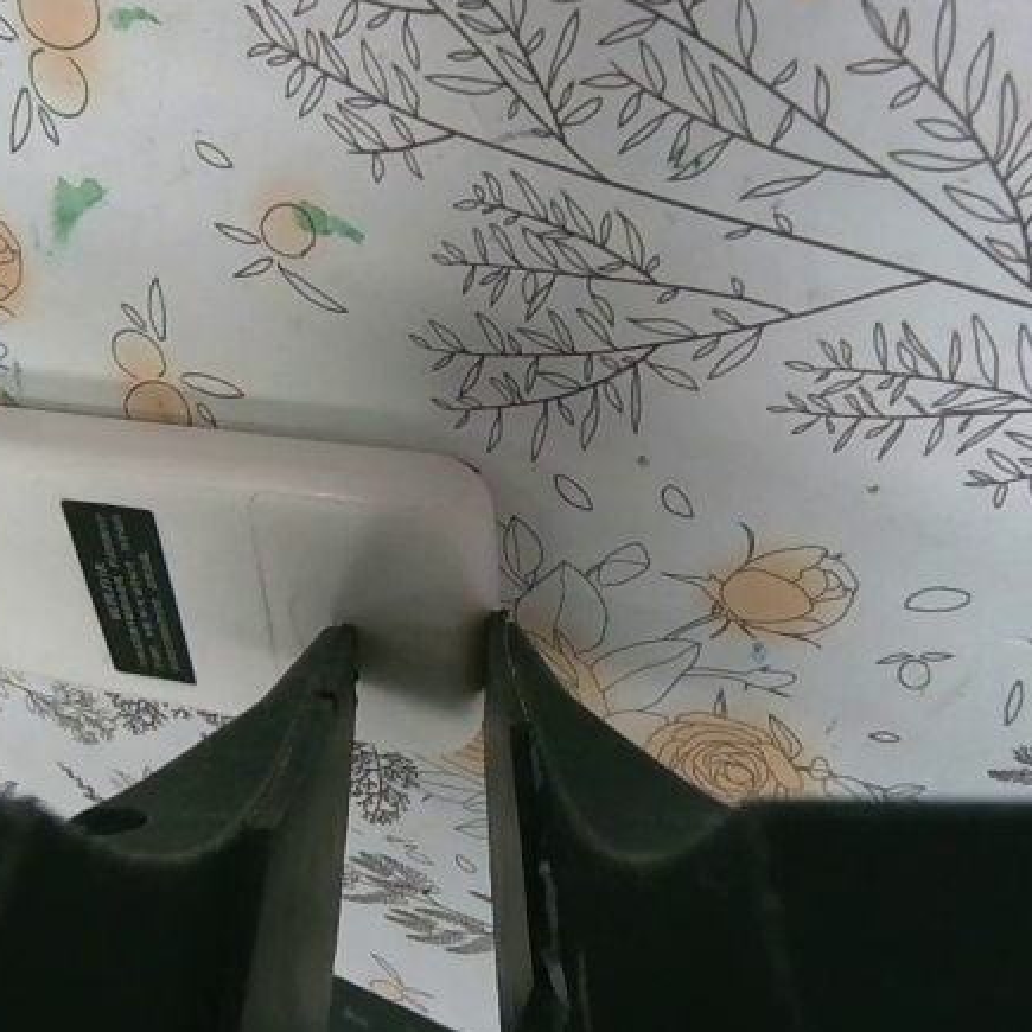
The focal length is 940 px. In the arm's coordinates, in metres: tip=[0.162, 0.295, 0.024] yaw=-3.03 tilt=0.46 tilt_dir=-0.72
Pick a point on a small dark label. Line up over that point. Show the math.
Small dark label: pixel (117, 537)
Spot straight below the gripper: (416, 642)
Gap right in the picture ~ -0.049 m
Gap up in the picture ~ 0.014 m
Picture right, in the arm's axes = (cos(yaw), sin(yaw)) = (cos(-3.03), sin(-3.03)) = (-0.994, -0.111)
Picture up, in the arm's axes = (-sin(yaw), cos(yaw)) = (0.111, -0.994)
Move = gap right * picture right + gap up * picture up = -0.049 * (-0.994, -0.111) + 0.014 * (0.111, -0.994) = (0.050, -0.008) m
Target = tip + move = (0.162, 0.295) + (0.050, -0.008) = (0.212, 0.287) m
Distance to move = sqrt(0.050**2 + (-0.008)**2) = 0.051 m
Lined up to begin with (within 0.02 m)? 0.051 >= 0.02, so no
